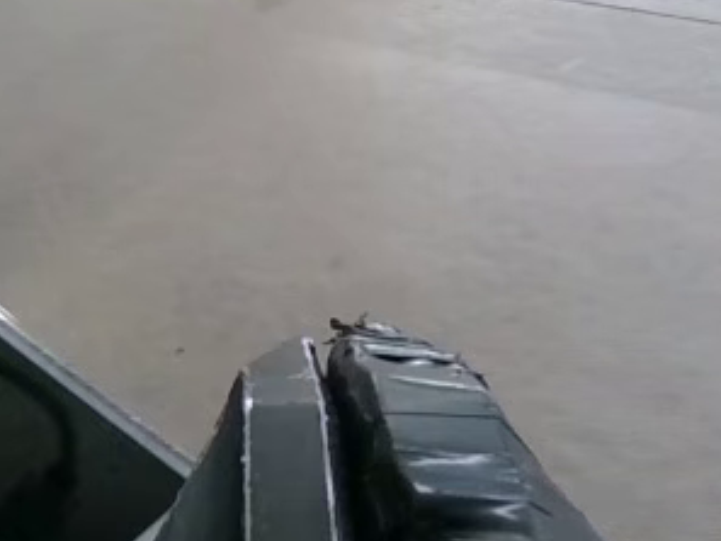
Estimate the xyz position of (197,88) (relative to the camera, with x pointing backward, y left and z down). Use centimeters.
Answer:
(-25.3, 4.4, -4.9)

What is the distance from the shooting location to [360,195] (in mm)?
208

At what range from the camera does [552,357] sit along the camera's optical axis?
0.167 m

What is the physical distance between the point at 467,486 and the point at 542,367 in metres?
0.101

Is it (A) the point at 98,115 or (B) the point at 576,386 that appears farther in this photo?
(A) the point at 98,115

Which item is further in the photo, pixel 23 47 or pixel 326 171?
pixel 23 47

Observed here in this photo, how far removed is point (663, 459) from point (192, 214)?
0.111 m

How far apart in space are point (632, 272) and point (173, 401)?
0.085 metres

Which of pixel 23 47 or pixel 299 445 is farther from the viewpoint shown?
pixel 23 47

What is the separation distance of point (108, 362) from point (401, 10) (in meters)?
0.138

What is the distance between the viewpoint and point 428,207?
0.201m

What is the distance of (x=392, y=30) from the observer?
0.259 metres

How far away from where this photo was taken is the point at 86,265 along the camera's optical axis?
0.661 ft

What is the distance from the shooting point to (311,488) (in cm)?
6.8

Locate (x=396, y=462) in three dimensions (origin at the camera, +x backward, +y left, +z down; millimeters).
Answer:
(-68, -2, 13)

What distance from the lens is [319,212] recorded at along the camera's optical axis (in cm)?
20.5

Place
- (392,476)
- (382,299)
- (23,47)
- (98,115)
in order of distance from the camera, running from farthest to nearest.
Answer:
1. (23,47)
2. (98,115)
3. (382,299)
4. (392,476)

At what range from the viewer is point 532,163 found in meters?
0.206

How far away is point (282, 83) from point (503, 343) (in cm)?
10.8

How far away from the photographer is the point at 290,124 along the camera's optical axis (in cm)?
23.3

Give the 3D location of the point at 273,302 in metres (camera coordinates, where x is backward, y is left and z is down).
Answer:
(-0.187, 0.017, 0.006)

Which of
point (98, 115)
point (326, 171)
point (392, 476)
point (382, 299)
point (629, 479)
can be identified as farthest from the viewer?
point (98, 115)
